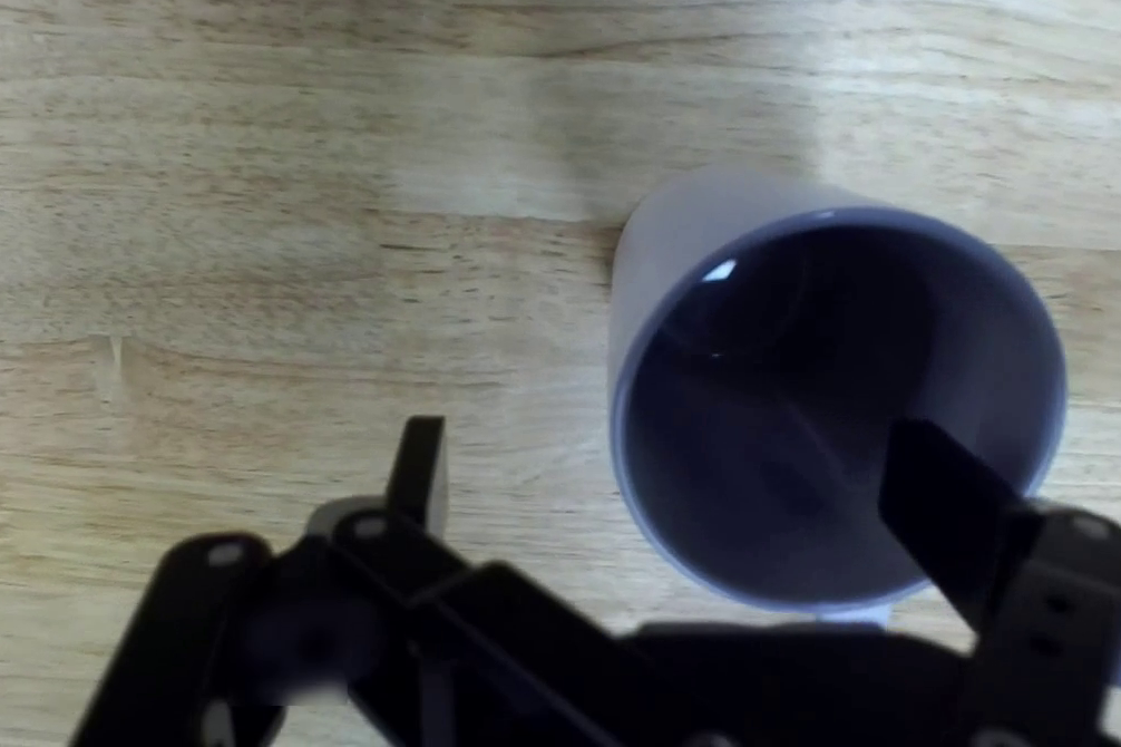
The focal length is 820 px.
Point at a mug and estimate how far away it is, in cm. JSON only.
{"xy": [821, 316], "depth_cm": 25.8}
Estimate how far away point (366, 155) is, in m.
0.269
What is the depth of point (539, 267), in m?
0.279
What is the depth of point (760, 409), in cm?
24.5
